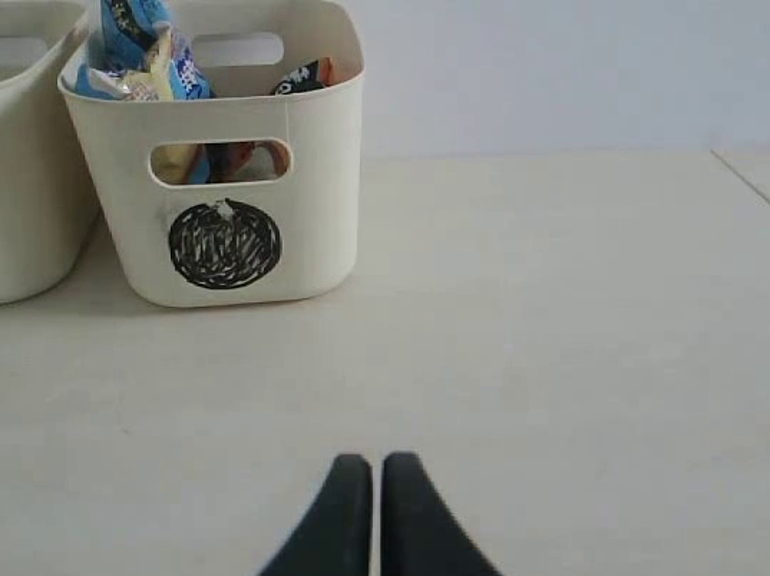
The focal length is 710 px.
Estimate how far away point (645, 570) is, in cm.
30.6
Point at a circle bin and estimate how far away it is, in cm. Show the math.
Position in the image: (250, 242)
Edge pixels: (88, 162), (358, 141)
Size in the image = √((358 - 88)² + (162 - 141)²) = 271 px
Physical size ≈ 15.6 cm
Distance from the camera = focal length × physical size / size in the image = 710 × 15.6 / 271 = 40.9 cm
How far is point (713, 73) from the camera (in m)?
0.639
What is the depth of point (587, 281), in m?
0.495
